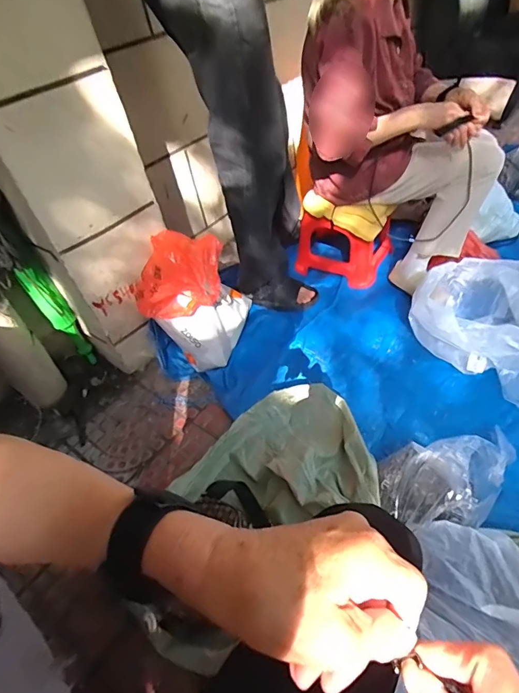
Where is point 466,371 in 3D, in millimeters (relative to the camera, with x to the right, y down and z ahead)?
(558, 67, 1069)

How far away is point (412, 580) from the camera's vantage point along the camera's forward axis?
20.9 centimetres

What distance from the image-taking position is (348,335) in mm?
1249

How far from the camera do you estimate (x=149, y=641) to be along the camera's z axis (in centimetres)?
77.0

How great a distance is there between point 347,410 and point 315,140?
70.7 cm

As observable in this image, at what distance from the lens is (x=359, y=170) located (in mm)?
1137

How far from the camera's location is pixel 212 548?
200 mm

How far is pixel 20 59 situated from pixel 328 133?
27.09 inches

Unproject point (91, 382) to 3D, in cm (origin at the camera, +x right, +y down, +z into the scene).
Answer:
(-48.3, 10.6, 121.0)

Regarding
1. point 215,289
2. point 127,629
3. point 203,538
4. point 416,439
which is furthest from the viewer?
point 215,289

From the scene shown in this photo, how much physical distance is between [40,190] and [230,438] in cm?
67.3

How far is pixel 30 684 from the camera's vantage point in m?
0.56

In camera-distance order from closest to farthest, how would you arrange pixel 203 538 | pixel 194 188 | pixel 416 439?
1. pixel 203 538
2. pixel 416 439
3. pixel 194 188

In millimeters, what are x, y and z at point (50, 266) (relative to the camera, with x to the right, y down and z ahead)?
(-529, -202, 1072)

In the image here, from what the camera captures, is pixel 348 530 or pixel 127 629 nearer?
pixel 348 530

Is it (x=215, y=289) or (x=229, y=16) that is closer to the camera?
(x=229, y=16)

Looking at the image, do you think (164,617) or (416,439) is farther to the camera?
(416,439)

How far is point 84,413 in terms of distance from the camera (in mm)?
1157

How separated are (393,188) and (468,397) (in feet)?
2.05

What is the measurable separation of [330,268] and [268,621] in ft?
4.33

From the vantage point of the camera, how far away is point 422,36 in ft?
6.27

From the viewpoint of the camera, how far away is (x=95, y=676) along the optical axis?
2.477 feet

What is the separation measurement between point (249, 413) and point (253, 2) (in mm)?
902
